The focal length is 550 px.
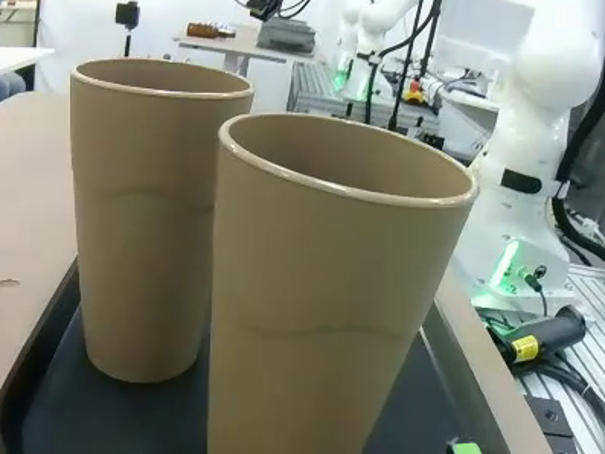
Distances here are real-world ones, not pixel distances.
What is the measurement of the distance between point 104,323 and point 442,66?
2254 mm

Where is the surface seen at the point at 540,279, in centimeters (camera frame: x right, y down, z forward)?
(33.6, 6.9, 73.1)

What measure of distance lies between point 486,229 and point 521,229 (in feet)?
0.160

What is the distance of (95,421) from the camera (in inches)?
9.19

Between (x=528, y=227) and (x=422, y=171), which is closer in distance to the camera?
(x=422, y=171)

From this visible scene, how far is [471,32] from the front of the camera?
2166mm

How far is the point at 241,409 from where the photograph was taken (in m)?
0.186

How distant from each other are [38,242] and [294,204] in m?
0.334

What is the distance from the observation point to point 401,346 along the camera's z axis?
6.79 inches

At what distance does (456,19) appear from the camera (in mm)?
2177

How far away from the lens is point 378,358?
16.8 centimetres

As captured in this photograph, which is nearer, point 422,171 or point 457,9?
point 422,171

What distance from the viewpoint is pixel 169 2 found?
123.28 inches

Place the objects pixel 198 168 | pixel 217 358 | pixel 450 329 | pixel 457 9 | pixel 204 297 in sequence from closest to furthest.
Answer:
pixel 217 358 → pixel 198 168 → pixel 204 297 → pixel 450 329 → pixel 457 9

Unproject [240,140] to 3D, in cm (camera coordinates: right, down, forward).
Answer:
(-2.1, -3.0, 18.9)

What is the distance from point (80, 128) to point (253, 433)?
0.140 metres

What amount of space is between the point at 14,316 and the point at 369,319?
0.844 ft

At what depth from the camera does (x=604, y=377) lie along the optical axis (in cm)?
63.7

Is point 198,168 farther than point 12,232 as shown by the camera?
No

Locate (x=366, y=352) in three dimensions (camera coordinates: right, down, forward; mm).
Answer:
(20, 38, 164)

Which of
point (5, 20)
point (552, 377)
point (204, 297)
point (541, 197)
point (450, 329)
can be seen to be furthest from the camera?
point (5, 20)

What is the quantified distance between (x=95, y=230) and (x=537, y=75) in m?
0.594

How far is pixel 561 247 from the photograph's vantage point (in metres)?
0.750
